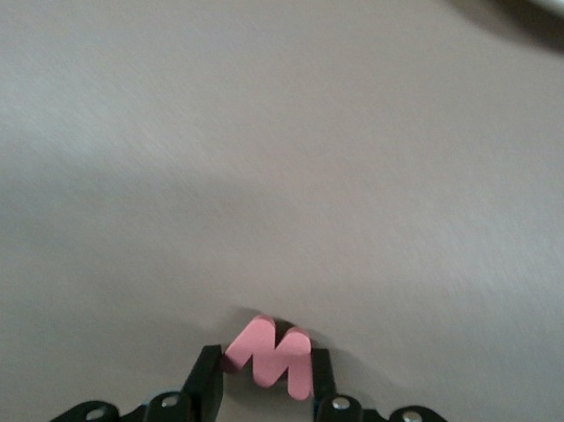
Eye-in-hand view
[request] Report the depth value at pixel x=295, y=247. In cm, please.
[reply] 16.5 centimeters or so.
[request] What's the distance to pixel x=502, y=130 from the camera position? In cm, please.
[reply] Approximately 16.4 centimeters.
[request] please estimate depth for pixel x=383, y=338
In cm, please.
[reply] 16.2 centimeters, roughly.
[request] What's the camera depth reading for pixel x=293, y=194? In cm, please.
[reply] Around 16.7 centimeters.
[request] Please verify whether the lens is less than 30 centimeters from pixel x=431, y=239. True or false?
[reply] true
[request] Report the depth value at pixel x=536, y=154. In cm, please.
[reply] Close to 16.3 centimeters.
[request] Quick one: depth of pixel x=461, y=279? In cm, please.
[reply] Roughly 16.2 centimeters.
